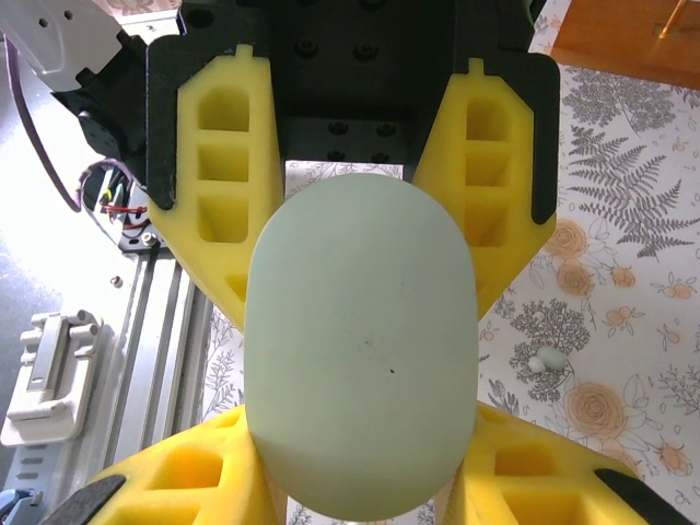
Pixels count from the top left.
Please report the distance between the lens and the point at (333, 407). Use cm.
It's about 6.9 cm away.
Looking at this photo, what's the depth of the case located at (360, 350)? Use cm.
Close to 7.0 cm.
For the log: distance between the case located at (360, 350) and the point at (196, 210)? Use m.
Close to 0.046 m.
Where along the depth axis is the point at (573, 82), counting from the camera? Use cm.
46.6 cm from the camera.
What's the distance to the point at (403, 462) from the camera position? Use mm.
It's about 69 mm away.
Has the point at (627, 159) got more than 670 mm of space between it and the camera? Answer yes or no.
No.
